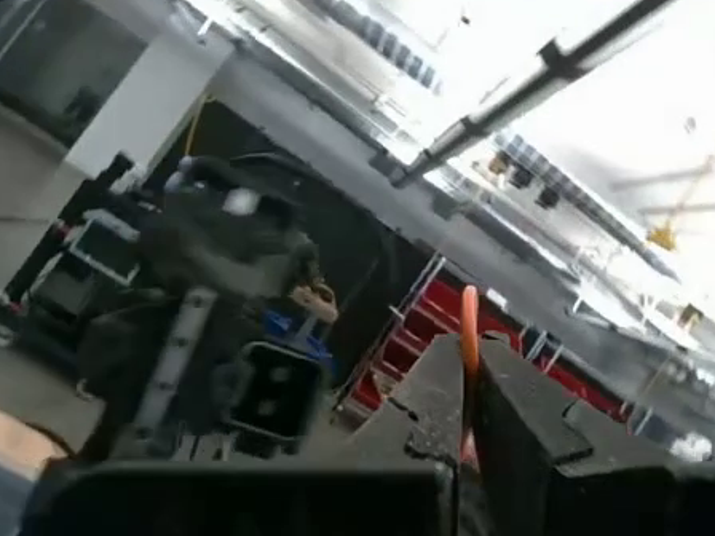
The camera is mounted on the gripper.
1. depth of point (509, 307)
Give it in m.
~4.680 m
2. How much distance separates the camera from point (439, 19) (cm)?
~366.1 cm
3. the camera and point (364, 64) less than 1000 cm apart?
yes
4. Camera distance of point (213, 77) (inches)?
~187.9 in
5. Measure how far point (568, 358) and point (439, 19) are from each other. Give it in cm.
~314.5 cm
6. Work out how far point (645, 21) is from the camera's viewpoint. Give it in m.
~2.188 m
